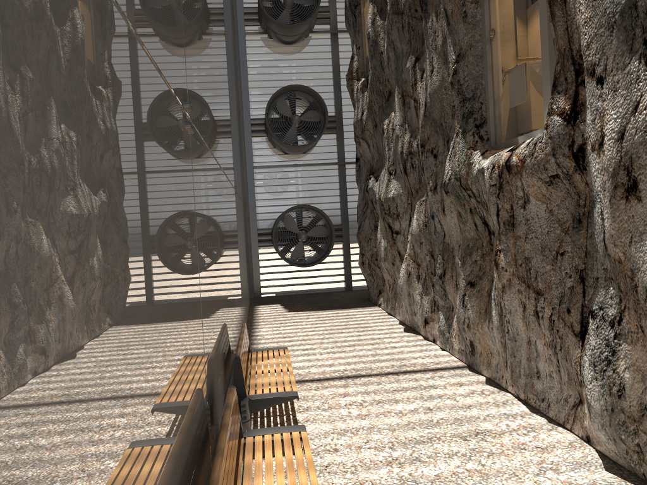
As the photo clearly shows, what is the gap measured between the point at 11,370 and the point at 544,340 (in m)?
4.92

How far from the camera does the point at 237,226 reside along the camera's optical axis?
926cm

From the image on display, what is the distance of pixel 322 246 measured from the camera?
15.8m

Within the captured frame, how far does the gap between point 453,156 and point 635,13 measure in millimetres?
3207

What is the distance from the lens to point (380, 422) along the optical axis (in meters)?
5.20

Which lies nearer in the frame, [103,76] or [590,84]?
[103,76]

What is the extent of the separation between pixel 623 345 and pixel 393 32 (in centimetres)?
703

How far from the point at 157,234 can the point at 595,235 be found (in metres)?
3.38

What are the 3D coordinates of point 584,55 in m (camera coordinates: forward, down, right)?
(4.04, -1.35, 1.88)

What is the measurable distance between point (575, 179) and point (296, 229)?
1063 cm

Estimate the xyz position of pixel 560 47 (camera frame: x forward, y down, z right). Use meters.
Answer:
(4.59, -1.60, 1.94)

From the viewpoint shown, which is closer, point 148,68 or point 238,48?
point 148,68

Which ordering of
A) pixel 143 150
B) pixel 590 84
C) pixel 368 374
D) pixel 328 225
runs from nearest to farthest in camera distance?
1. pixel 143 150
2. pixel 590 84
3. pixel 368 374
4. pixel 328 225

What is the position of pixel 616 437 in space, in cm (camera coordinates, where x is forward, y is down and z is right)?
(388, 135, 203)

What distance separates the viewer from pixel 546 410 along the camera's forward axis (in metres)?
5.13

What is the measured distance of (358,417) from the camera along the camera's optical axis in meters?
5.39

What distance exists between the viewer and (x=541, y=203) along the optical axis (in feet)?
16.3

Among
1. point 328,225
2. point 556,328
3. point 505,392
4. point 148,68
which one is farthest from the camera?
point 328,225

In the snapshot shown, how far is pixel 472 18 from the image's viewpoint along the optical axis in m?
6.29

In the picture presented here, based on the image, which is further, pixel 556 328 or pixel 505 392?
pixel 505 392

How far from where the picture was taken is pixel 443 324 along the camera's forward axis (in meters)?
7.95

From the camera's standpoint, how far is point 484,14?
617cm

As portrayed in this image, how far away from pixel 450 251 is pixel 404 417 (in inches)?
116
